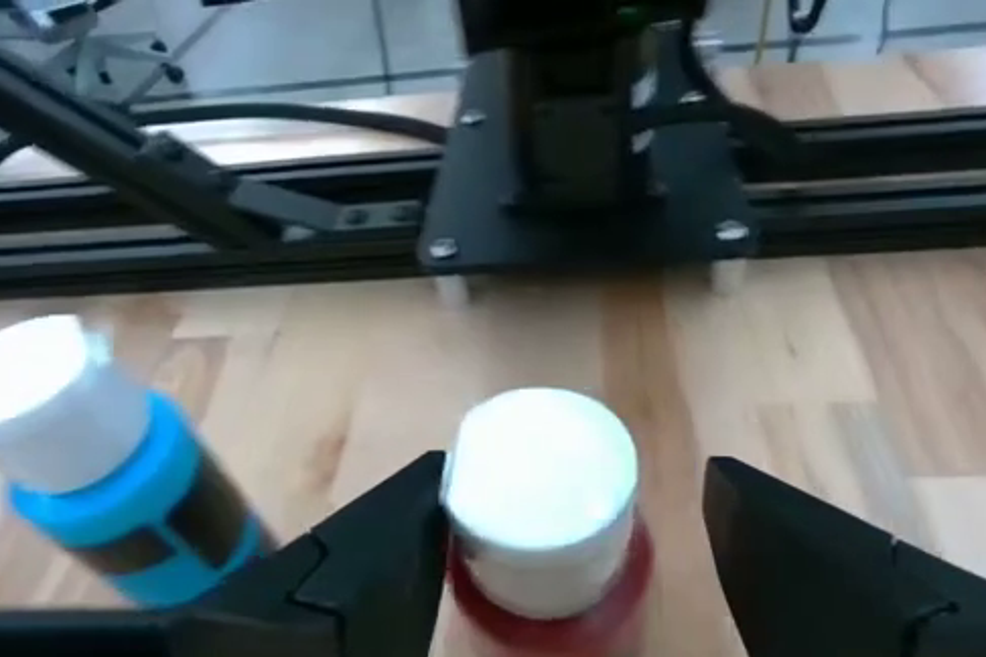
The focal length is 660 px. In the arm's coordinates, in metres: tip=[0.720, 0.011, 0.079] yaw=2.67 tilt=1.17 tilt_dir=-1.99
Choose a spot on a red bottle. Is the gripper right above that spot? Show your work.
Red bottle: pixel (544, 532)
Going straight down, the gripper lands at: (586, 480)
Gap right in the picture ≈ -0.006 m
Gap up in the picture ≈ -0.021 m
Picture right, in the arm's axes = (cos(yaw), sin(yaw)) = (cos(2.67), sin(2.67)) = (-0.891, 0.454)
Picture up, in the arm's axes = (-sin(yaw), cos(yaw)) = (-0.454, -0.891)
Move = gap right × picture right + gap up × picture up = -0.006 × (-0.891, 0.454) + (-0.021) × (-0.454, -0.891) = (0.015, 0.016) m
New position = tip + move = (0.720, 0.011) + (0.015, 0.016) = (0.735, 0.027) m
Distance to move = √(0.015² + 0.016²) = 0.022 m
Lined up (within 0.02 m)? 0.022 ≥ 0.02, so no
